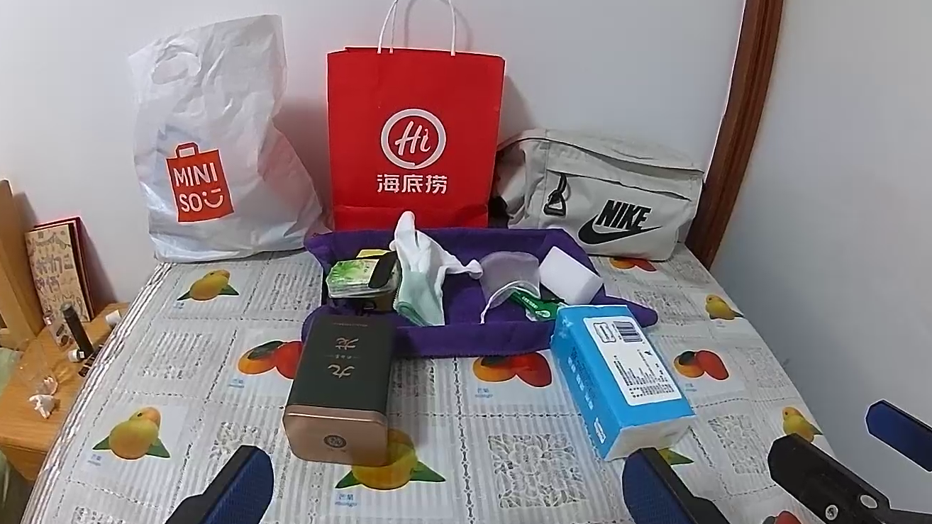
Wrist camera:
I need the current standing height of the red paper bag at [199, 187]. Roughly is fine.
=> roughly 0.18 m
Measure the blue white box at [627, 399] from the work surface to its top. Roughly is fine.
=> roughly 0.06 m
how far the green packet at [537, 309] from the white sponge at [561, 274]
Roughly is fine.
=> roughly 0.07 m
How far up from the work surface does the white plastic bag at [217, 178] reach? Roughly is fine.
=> roughly 0.31 m
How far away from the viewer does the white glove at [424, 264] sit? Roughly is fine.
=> roughly 0.48 m
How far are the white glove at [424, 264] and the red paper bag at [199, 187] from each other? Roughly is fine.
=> roughly 0.30 m
